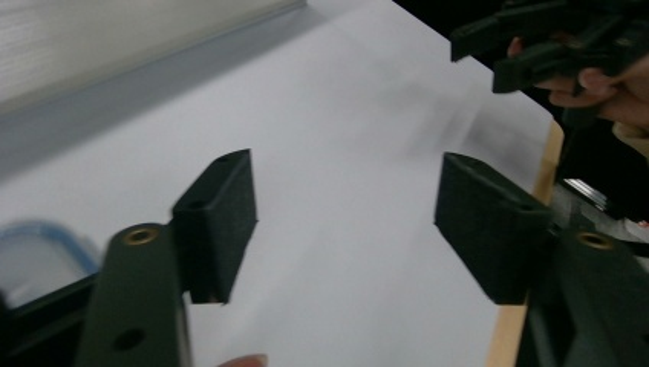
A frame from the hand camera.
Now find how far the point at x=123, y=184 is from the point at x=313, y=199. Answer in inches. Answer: 4.7
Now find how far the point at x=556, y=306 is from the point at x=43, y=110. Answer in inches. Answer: 10.7
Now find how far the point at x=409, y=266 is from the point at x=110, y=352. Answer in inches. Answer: 8.2
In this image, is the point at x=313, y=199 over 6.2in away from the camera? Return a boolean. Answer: true
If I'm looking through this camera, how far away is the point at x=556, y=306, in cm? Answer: 6.9
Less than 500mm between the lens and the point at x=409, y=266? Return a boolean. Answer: true
